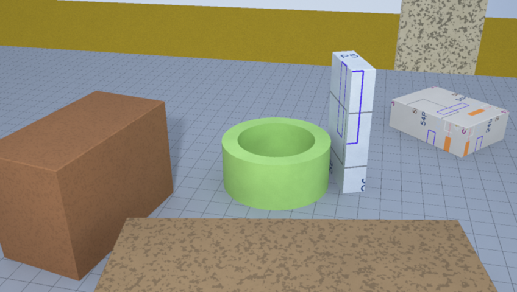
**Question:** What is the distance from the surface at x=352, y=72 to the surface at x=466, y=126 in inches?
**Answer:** 7.2

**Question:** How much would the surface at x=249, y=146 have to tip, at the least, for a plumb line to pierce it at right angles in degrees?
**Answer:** 90

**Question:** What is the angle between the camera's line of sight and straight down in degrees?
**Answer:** 63

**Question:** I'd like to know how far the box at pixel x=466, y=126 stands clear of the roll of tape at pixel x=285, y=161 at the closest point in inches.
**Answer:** 5.6

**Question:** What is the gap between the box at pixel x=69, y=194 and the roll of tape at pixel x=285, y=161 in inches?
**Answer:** 2.0

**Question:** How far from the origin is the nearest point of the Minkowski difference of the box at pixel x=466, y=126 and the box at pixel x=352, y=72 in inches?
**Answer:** 4.4

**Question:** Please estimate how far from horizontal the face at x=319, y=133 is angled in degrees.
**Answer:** 0

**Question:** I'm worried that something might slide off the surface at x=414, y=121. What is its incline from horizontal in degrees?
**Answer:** 90

